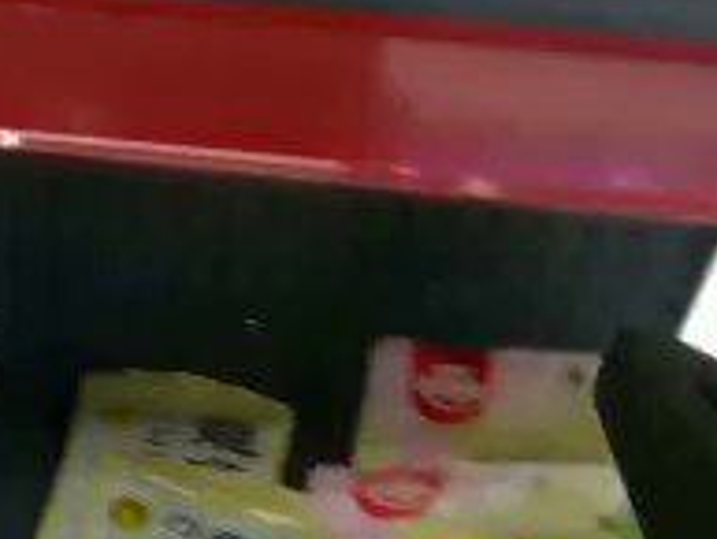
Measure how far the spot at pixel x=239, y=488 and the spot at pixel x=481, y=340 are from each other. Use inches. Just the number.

7.2

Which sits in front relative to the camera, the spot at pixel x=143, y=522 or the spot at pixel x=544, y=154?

spot at pixel x=544, y=154

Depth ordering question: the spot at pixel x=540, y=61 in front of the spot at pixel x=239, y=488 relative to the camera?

Yes.

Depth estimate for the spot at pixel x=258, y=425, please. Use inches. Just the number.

30.4

